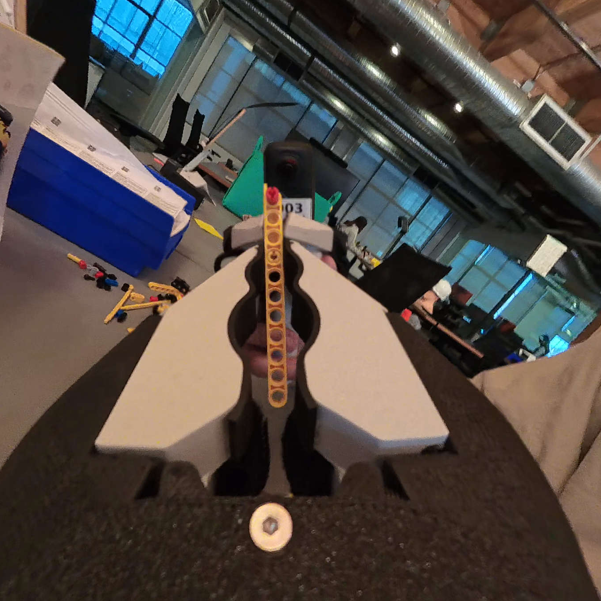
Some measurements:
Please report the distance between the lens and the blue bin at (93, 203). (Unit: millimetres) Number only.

412

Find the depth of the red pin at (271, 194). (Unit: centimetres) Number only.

12.8

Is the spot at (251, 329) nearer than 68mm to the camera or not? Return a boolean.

false

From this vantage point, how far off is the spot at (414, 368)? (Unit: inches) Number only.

3.2

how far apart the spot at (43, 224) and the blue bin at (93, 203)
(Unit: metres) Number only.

0.071

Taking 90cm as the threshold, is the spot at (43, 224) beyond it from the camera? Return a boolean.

false

